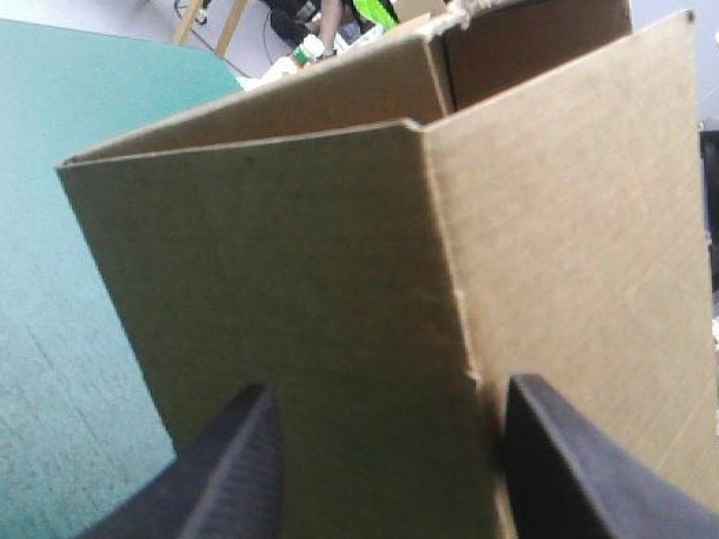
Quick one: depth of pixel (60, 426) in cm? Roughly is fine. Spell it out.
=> forty-one centimetres
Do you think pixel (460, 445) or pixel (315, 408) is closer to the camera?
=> pixel (460, 445)
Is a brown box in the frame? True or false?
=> true
